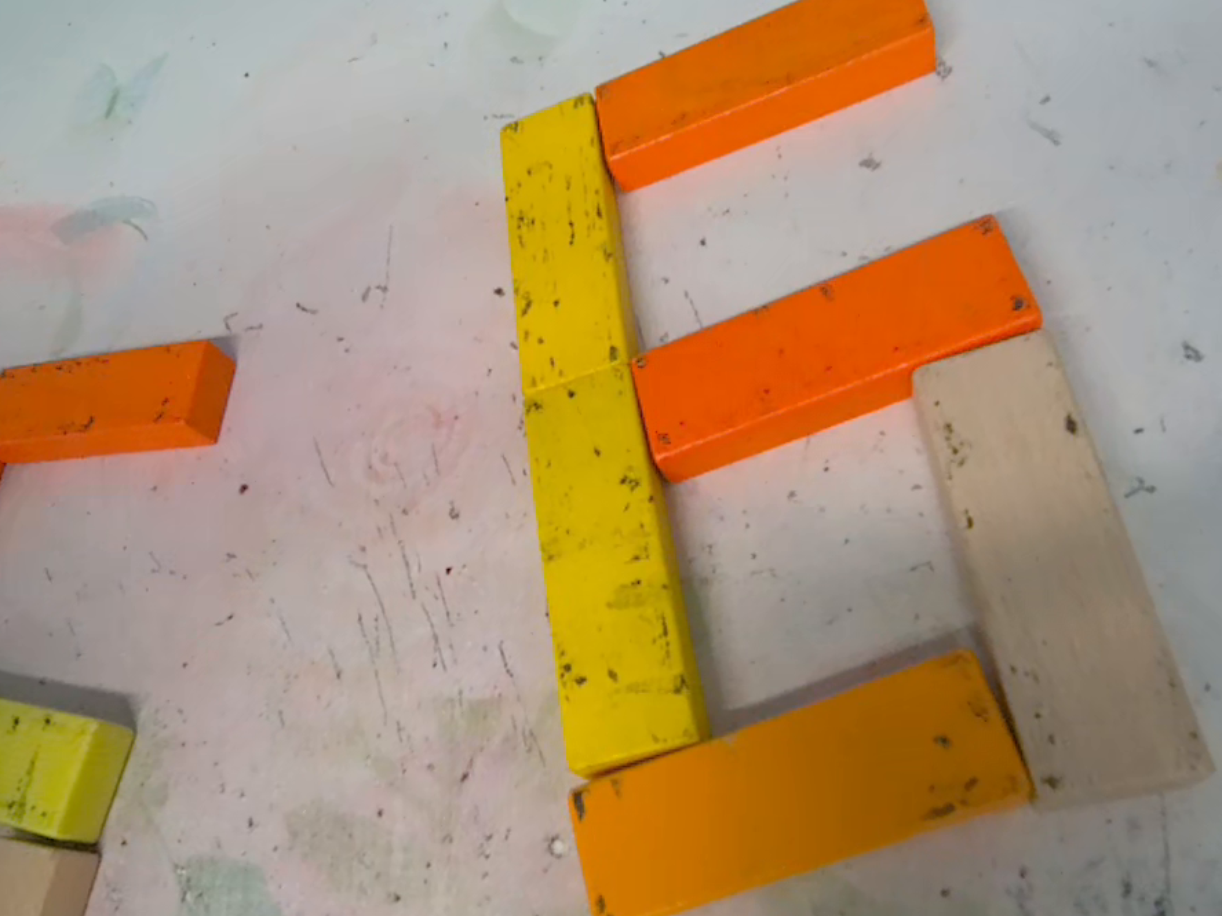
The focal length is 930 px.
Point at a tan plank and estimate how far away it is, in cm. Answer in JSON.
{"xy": [1072, 630], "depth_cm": 17.6}
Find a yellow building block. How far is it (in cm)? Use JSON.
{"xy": [15, 762], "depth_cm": 25.5}
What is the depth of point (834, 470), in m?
0.219
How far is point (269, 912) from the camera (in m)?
0.228
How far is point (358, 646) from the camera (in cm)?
24.7
